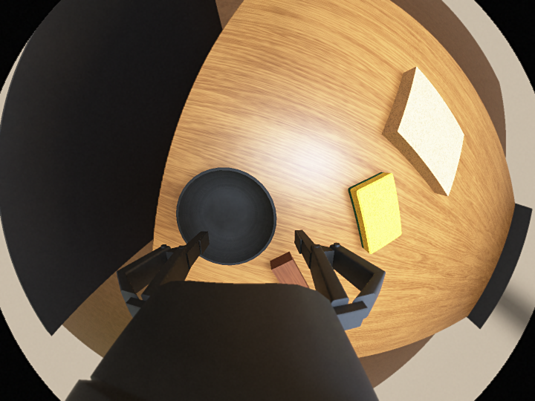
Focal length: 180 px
> gripper to the block @ (287, 270): go left or go right?
right
> Relative to the gripper, where exactly is the bowl @ (227, 214): left/right, above/below, ahead/behind?
3.3 centimetres left / 0.5 centimetres up / 6.6 centimetres forward
> Still short of point (388, 279) after the jaws advance 4.2 centimetres straight ahead? Yes or no?
yes
> For alignment with the box @ (425, 131), how should the TCP move across and up or down in its own frame?
25.0 centimetres right / 13.0 centimetres up
> Sideways move to line up with the sponge @ (376, 211), please.
16.2 centimetres right
> Compared with the jaws, is point (376, 161) on the left or the right?
right
> Horizontal alignment with point (389, 183) requires moving which way, left or right?
right
> I need to center on point (388, 279). Shift left or right?
right
